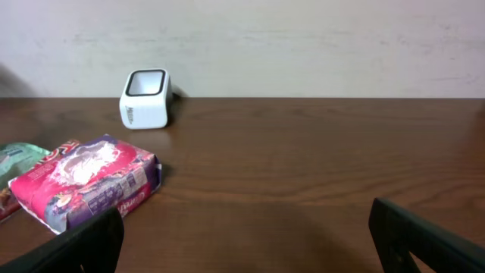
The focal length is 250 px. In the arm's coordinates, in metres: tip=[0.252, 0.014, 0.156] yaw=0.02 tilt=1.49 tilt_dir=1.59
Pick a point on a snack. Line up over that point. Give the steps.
Snack: at (103, 177)
Where the gripper would land: below the picture
Offset right in the picture ≈ -0.160 m
Offset up in the picture ≈ 0.155 m
Picture right, in the arm's axes = (cos(yaw), sin(yaw)) = (cos(0.02), sin(0.02)) = (1.000, 0.020)
Picture up, in the arm's axes = (-sin(yaw), cos(yaw)) = (-0.020, 1.000)
Move = offset right · picture right + offset up · picture up = -0.160 · (1.000, 0.020) + 0.155 · (-0.020, 1.000) = (-0.163, 0.152) m
New position = tip + move = (0.252, 0.014) + (-0.163, 0.152) = (0.089, 0.166) m
Length of the move = √((-0.163)² + 0.152²) = 0.223 m
Already lined up (within 0.02 m)? 0.223 ≥ 0.02, so no
